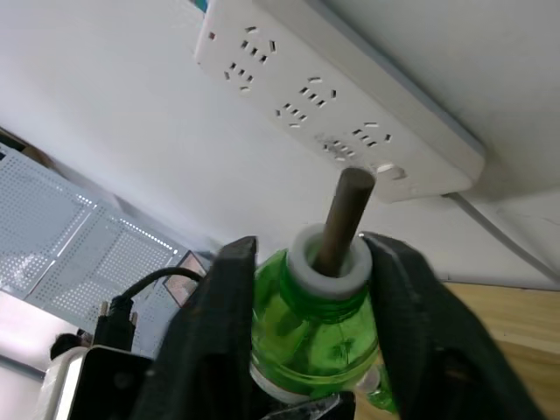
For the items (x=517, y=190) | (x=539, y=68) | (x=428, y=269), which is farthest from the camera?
(x=517, y=190)

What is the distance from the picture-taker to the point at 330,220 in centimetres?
7.9

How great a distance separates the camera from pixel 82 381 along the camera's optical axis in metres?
0.137

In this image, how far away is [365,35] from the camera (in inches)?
6.36

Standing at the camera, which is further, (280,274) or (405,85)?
(405,85)

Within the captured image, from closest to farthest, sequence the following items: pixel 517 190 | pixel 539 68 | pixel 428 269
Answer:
pixel 428 269 < pixel 539 68 < pixel 517 190

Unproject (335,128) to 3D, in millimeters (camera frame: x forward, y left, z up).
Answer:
(196, -32, 47)

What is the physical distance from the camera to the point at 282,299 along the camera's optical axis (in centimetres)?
9.4

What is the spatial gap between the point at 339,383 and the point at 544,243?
238 millimetres

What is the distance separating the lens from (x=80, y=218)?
128.7cm

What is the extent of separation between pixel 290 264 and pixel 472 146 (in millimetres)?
143

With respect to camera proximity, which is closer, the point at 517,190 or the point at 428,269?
the point at 428,269

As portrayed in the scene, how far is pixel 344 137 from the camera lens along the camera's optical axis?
20.0 cm

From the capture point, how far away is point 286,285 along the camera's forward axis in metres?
0.091

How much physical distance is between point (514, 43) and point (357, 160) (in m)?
0.102

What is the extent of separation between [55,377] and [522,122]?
0.241 metres

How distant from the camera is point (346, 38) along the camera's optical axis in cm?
15.3

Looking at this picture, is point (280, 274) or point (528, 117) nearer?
point (280, 274)

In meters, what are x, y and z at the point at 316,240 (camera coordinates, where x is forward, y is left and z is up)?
(0.087, -0.009, -0.008)

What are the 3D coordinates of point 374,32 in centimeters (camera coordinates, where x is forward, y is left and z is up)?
(15.8, -4.4, 8.3)

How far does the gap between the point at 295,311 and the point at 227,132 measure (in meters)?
0.266

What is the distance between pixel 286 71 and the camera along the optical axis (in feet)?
0.560

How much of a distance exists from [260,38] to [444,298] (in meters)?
0.139
